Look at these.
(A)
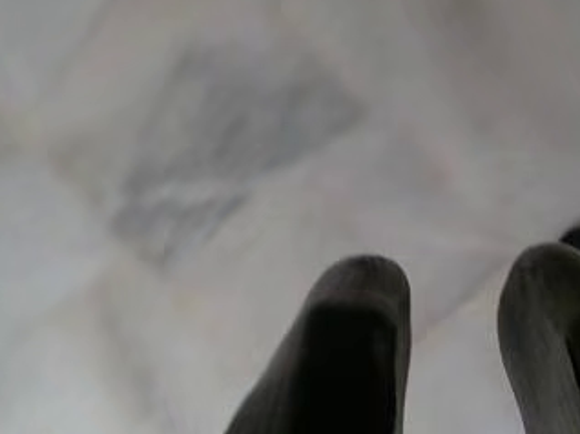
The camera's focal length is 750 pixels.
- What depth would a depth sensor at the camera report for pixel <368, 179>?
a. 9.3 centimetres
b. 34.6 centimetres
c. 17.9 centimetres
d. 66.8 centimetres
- d
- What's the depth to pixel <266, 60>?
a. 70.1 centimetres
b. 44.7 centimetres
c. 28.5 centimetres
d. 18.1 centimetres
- a
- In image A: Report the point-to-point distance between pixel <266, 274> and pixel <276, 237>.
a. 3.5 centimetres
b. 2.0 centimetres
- a
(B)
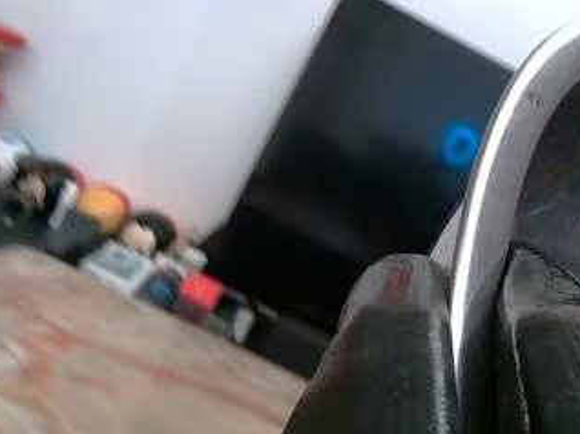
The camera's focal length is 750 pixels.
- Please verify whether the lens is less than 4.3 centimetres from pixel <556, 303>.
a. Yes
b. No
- b
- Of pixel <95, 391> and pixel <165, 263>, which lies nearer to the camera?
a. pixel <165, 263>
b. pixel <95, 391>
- b
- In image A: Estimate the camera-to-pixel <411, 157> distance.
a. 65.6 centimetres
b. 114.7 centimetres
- a
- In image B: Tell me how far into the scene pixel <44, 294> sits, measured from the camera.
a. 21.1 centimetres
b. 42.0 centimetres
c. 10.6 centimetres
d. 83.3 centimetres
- d
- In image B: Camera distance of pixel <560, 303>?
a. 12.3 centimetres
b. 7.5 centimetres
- b
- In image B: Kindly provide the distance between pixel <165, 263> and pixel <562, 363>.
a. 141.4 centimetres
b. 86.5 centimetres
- a
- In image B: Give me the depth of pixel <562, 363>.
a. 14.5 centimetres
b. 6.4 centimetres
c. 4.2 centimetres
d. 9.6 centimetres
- b
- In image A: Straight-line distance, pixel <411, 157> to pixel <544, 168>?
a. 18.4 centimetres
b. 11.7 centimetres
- b
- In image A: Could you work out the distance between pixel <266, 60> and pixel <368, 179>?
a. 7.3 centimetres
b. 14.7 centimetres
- b
